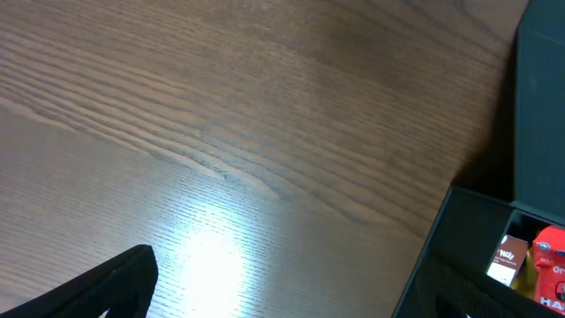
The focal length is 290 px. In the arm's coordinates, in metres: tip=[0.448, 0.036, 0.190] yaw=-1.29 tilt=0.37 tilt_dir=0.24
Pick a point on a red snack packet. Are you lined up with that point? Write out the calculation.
Red snack packet: pixel (550, 239)
Where the gripper would land: (280, 176)
Gap right in the image ≈ 0.250 m
Gap up in the image ≈ -0.051 m
Image right, in the arm's axes = (cos(yaw), sin(yaw)) = (cos(-1.29), sin(-1.29)) = (0.277, -0.961)
Image up, in the arm's axes = (-sin(yaw), cos(yaw)) = (0.961, 0.277)
Move = gap right × image right + gap up × image up = 0.250 × (0.277, -0.961) + (-0.051) × (0.961, 0.277) = (0.020, -0.254) m
Target = tip + move = (0.448, 0.036) + (0.020, -0.254) = (0.468, -0.218) m
Distance to move = √(0.020² + (-0.254)²) = 0.255 m
Lined up (within 0.02 m)? 0.255 ≥ 0.02, so no
